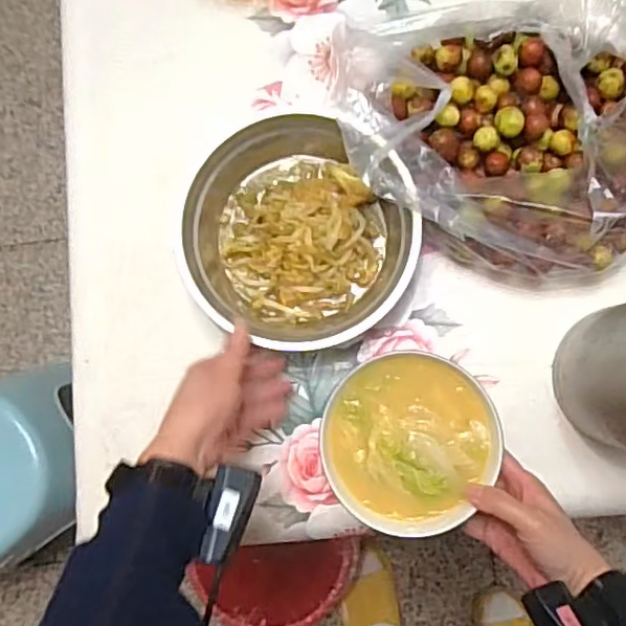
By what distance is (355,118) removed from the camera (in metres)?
0.533

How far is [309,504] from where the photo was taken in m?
0.603

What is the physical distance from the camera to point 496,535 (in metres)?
0.530

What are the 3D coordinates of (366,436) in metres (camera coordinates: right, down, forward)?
(0.049, 0.104, 0.543)

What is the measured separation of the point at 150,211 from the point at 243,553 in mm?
552

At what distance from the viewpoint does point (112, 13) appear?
64.5cm

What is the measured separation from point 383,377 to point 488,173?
0.702ft

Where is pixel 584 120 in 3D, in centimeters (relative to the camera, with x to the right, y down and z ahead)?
(24.2, -17.1, 53.9)

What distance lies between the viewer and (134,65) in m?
0.642

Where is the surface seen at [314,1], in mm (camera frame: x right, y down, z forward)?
(5, -316, 631)

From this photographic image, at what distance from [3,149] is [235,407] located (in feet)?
3.015

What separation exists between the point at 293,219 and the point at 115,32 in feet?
0.908

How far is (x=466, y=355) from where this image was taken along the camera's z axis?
0.598 metres

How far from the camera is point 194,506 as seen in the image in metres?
0.444

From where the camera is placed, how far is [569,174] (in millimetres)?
560

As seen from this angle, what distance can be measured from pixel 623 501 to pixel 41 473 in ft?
2.549

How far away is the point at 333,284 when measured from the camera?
0.593 metres
